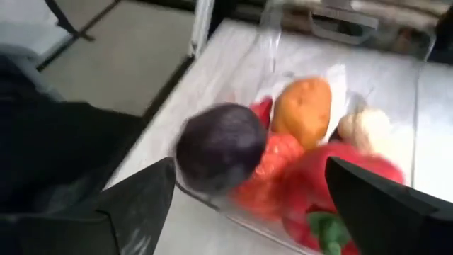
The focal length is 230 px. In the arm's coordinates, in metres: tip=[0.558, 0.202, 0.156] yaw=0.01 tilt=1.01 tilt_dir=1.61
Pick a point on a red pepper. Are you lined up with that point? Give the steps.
Red pepper: at (315, 227)
Spot straight below the gripper: (247, 236)
Error right in the image ≈ 0.037 m
Error up in the image ≈ -0.016 m (as if seen from straight overhead; perspective puts the point's pixel above the landing spot)
Image right, in the arm's axes = (cos(yaw), sin(yaw)) = (cos(0.01), sin(0.01)) = (1.000, 0.010)
Image up, in the arm's axes = (-sin(yaw), cos(yaw)) = (-0.010, 1.000)
Move = error right × image right + error up × image up = 0.037 × (1.000, 0.010) + (-0.016) × (-0.010, 1.000) = (0.037, -0.016) m
Target = tip + move = (0.558, 0.202) + (0.037, -0.016) = (0.595, 0.186) m
Distance to move = √(0.037² + (-0.016)²) = 0.040 m
Lined up (within 0.02 m)? 0.040 ≥ 0.02, so no
